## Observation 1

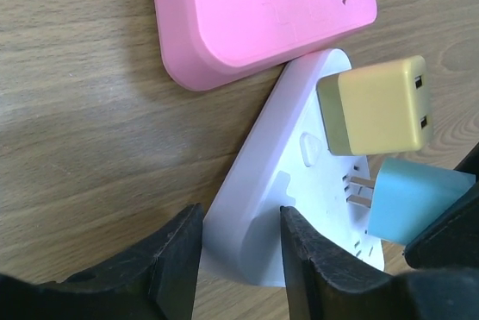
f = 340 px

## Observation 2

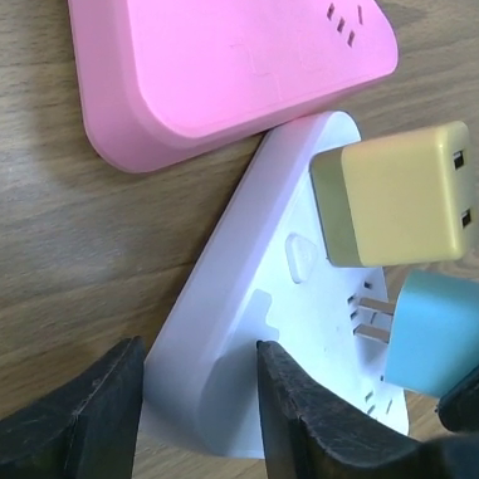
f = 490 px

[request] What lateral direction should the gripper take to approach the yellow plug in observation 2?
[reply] right
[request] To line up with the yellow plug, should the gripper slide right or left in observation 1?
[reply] right
